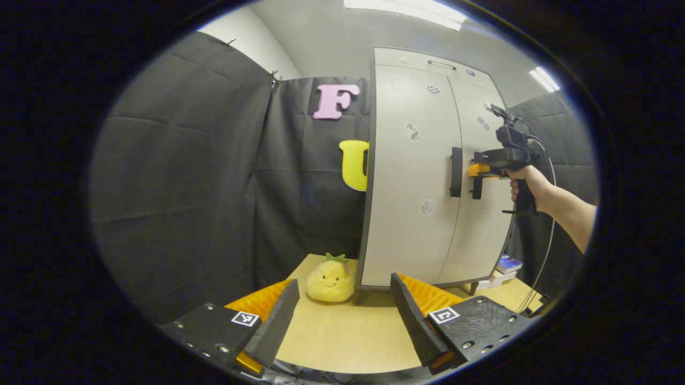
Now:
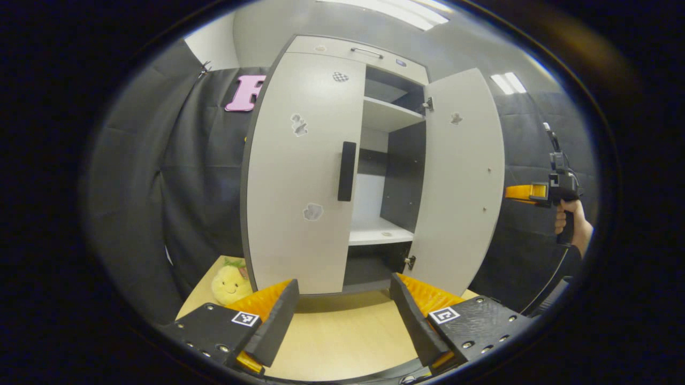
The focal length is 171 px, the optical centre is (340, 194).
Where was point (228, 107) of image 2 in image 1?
[315, 115]
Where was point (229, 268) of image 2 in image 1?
[332, 263]
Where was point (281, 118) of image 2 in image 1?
[397, 126]
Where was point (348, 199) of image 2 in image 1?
[458, 195]
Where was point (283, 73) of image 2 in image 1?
[384, 85]
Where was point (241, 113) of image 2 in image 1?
[329, 121]
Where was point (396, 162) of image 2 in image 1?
hidden
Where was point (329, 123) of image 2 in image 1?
[436, 131]
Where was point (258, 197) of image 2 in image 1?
[383, 195]
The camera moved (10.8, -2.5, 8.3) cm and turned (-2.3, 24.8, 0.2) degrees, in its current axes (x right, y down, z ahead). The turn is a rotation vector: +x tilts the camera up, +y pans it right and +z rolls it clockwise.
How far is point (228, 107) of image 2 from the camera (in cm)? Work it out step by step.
In image 1: (315, 115)
Lens distortion: too large to triangulate
Depth ≈ 71.0 cm
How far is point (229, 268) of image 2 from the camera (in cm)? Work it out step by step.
In image 1: (332, 263)
Lens distortion: too large to triangulate
Depth ≈ 45.7 cm
